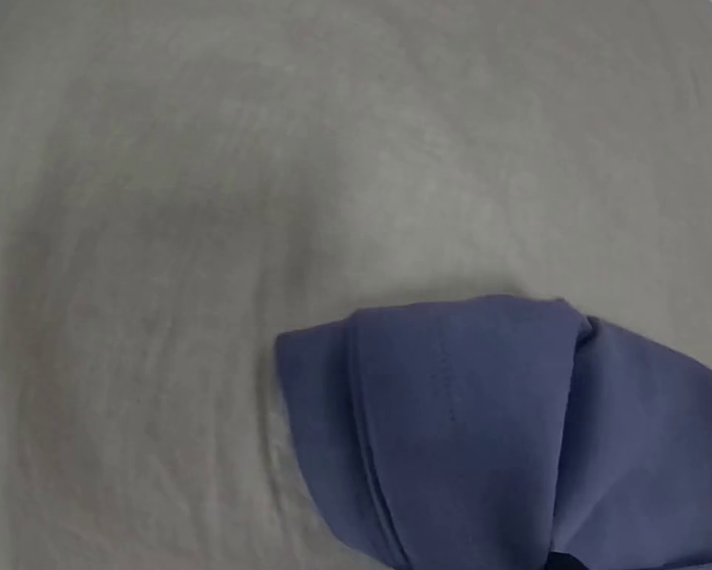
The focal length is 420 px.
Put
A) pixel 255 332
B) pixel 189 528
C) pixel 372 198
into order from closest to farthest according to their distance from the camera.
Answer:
pixel 189 528 → pixel 255 332 → pixel 372 198

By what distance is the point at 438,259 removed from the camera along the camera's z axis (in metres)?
0.13

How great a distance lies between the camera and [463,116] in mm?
157

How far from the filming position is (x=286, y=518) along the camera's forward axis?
94 millimetres

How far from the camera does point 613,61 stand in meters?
0.22

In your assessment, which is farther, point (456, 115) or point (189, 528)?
point (456, 115)

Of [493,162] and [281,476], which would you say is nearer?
[281,476]

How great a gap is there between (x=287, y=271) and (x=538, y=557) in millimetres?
99

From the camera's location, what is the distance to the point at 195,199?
0.12m

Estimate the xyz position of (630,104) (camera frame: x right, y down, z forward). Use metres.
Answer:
(0.154, -0.122, 0.208)

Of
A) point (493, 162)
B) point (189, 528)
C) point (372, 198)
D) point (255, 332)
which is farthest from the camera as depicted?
point (493, 162)

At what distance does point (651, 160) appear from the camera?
19.2 centimetres

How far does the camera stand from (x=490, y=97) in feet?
0.54

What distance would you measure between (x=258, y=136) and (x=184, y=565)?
12.0 cm

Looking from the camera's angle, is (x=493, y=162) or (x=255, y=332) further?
(x=493, y=162)

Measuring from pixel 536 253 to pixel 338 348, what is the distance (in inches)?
3.27

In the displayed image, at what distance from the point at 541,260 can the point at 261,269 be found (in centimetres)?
9.5

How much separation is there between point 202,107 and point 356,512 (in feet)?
0.42

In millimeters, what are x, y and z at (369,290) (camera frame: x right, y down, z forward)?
(4, 2, 121)

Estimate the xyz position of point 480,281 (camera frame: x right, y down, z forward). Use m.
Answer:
(0.039, -0.002, 0.131)

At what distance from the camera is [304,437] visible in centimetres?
9.7

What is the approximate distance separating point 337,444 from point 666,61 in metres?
0.39

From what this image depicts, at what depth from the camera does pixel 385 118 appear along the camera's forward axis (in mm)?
145
